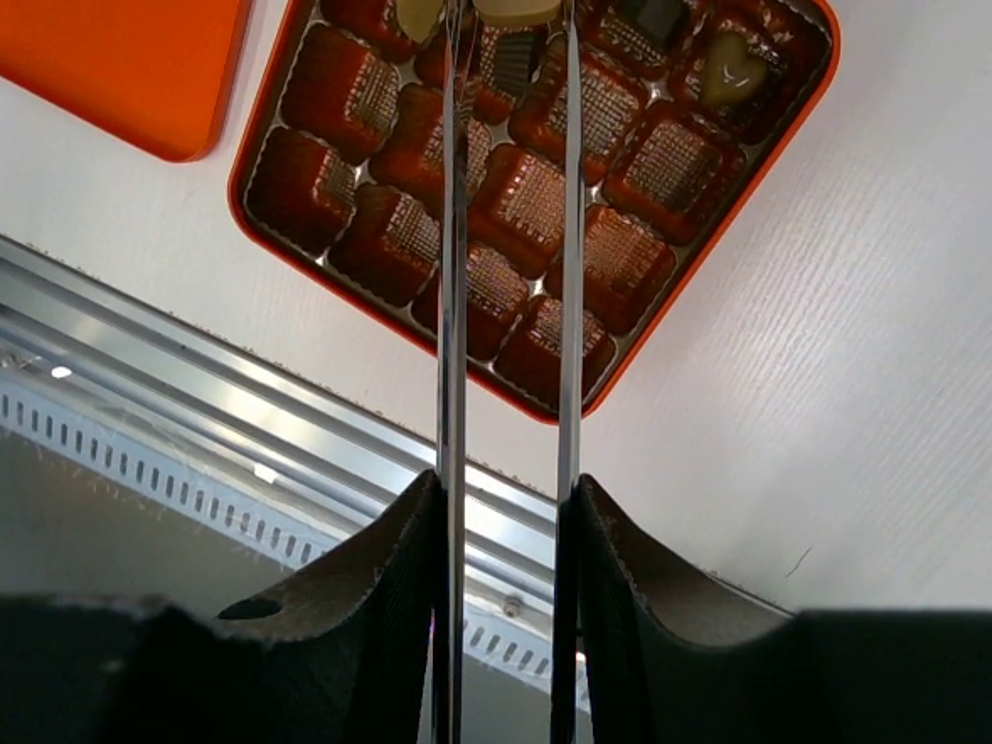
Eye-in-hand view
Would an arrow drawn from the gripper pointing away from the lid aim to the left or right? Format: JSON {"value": "right"}
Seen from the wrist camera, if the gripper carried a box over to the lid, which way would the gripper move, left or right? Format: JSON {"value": "left"}
